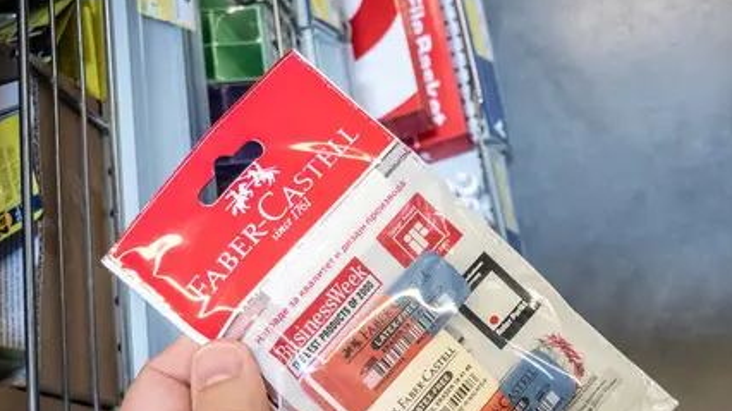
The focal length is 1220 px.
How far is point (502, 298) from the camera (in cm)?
34.8
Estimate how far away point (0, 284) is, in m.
0.373
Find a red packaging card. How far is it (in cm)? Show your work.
Pixel: (253, 205)
Endpoints: (150, 301), (342, 95)
Apparent span = √((342 - 150)² + (301 - 95)²) = 282 px
True span ≈ 7.7 cm
Depth = focal length · true span / apparent span = 1220 · 7.7 / 282 = 33.3 cm
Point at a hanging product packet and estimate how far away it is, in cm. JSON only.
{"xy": [394, 332], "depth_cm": 33.4}
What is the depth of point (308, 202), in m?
0.335
